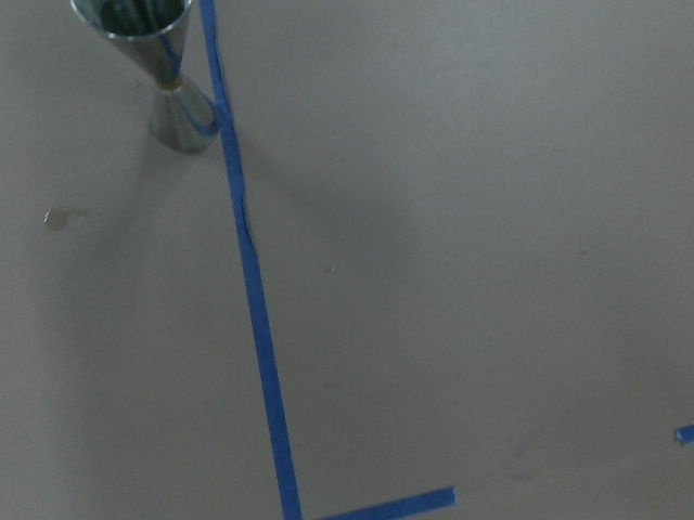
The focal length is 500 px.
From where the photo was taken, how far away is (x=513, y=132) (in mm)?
339

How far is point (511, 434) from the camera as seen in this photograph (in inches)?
11.98

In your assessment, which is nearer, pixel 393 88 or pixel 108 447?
pixel 108 447

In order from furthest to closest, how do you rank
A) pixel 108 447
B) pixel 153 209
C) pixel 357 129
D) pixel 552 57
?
pixel 552 57
pixel 357 129
pixel 153 209
pixel 108 447

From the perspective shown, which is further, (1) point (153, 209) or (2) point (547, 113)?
(2) point (547, 113)

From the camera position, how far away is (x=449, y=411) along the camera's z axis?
0.991 feet

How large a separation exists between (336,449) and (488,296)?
13.1cm

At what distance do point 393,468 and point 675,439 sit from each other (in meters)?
0.18

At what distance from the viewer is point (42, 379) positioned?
0.28 meters

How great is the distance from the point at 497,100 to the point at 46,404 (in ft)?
1.09

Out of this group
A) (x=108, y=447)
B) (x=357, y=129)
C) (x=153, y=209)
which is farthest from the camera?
(x=357, y=129)

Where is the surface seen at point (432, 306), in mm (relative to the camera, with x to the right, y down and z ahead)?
(52, 27, 312)

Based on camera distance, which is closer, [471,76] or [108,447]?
[108,447]

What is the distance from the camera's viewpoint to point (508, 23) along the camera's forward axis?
354 mm

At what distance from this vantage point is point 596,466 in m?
0.31

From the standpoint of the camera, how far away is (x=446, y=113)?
33.6 centimetres

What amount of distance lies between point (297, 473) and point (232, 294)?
0.358 ft

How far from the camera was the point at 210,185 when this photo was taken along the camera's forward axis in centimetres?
30.8

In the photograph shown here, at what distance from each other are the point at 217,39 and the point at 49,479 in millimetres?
277

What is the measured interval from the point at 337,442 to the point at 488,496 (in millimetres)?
95

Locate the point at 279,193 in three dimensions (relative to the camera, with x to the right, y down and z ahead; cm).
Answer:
(-4.2, -4.3, 31.2)

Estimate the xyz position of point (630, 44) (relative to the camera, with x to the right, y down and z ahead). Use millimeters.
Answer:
(205, -158, 363)

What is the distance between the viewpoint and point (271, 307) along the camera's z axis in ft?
0.98
